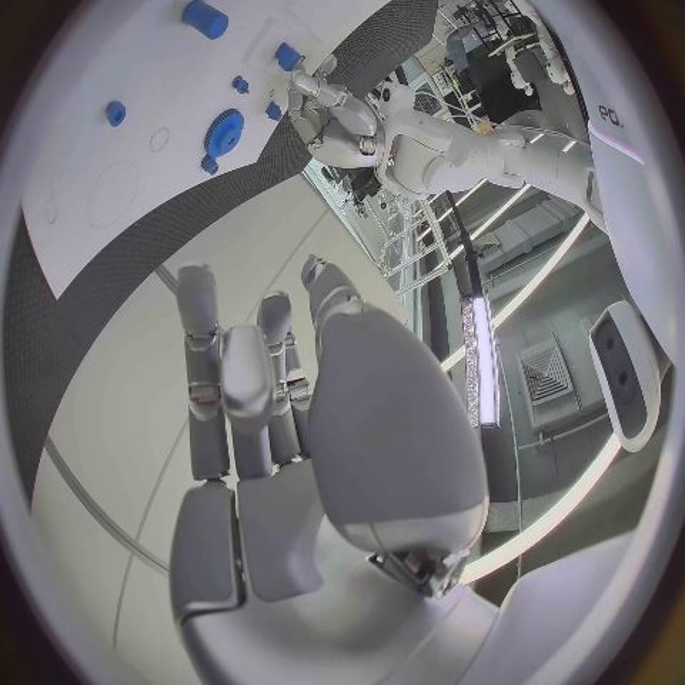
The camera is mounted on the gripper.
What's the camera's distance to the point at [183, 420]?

36.4 inches

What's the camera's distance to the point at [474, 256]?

24.0 inches

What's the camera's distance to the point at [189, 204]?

9.3 inches

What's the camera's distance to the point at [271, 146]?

12.6 inches

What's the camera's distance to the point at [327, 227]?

52.8 inches

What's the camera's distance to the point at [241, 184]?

14.2 inches

